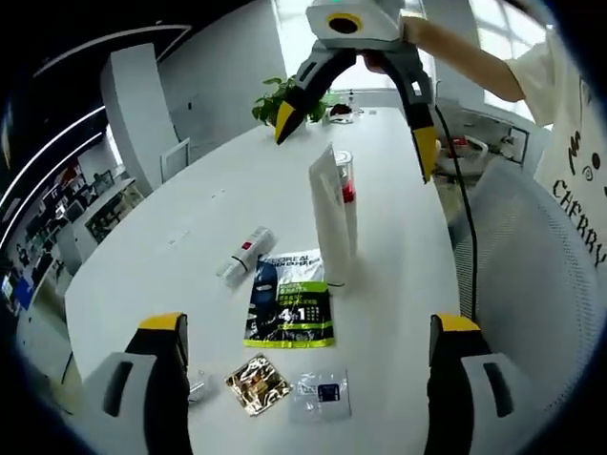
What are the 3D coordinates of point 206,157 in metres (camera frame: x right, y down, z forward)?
(-0.579, -0.413, 1.055)

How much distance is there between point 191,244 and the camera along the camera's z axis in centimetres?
40.9

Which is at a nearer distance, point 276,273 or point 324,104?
point 276,273

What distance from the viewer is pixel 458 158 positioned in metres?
1.25

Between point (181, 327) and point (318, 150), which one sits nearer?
point (181, 327)

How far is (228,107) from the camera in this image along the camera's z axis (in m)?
2.41

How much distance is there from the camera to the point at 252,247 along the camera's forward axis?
0.33m

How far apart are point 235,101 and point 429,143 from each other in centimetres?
298.3

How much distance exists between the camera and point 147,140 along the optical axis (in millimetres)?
1874

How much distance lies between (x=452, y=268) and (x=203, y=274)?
421mm

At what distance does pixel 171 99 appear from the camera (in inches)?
96.79

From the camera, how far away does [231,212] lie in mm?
482

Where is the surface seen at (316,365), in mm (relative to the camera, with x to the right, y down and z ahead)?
(14, 157, 191)

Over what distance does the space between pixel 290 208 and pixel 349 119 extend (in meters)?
0.98

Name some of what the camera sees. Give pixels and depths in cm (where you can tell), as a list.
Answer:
- clear sachet (321, 397)
- white table (170, 284): 32.2 cm
- gold foil sachet (259, 384): 17.7 cm
- red label (247, 246): 32.8 cm
- pale shirt (571, 189)
- white tube (329, 225): 17.3 cm

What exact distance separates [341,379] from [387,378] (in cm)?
5.1

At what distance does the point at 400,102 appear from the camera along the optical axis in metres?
1.79

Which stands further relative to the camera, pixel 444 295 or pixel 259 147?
pixel 259 147
